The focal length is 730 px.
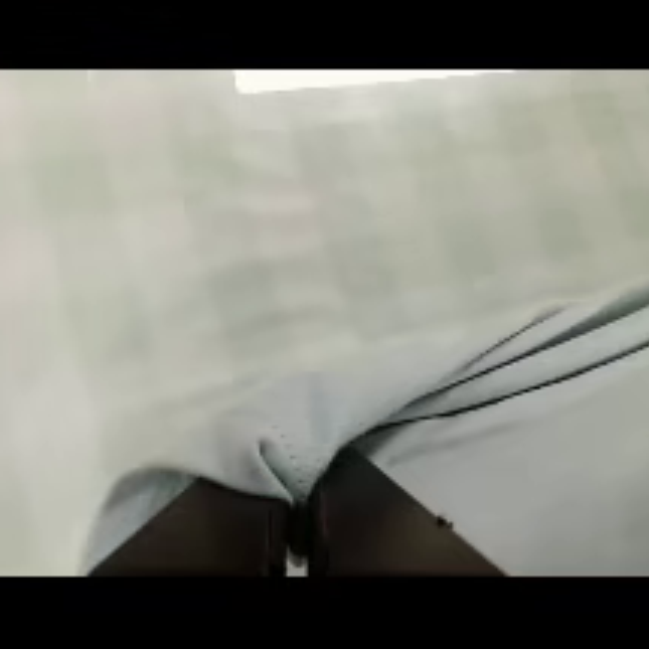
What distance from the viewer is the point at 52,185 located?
0.38m

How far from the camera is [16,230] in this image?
14.43 inches

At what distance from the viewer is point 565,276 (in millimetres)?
481

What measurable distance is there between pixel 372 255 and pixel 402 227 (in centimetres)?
2.9

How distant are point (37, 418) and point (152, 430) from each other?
5.5 cm

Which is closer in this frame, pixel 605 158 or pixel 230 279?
pixel 230 279

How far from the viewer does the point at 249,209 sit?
16.35 inches

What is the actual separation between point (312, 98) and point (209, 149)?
78mm

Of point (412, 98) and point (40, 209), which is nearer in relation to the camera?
point (40, 209)

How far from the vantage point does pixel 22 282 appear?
1.182 ft

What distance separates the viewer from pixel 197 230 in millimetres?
401

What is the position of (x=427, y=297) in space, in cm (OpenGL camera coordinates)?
(6.2, 1.6, -44.0)

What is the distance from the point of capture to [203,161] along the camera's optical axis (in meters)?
0.41

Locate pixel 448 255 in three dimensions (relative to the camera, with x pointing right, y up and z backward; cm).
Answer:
(7.7, 4.3, -45.4)

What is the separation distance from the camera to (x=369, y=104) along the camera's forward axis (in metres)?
0.47

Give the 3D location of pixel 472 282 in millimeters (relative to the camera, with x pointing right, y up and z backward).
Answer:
(92, 26, -454)

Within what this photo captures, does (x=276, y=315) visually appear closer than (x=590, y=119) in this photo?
Yes

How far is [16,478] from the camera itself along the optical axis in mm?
333

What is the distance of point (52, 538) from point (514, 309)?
296mm

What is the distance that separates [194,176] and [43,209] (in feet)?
0.28

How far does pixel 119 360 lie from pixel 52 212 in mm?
86
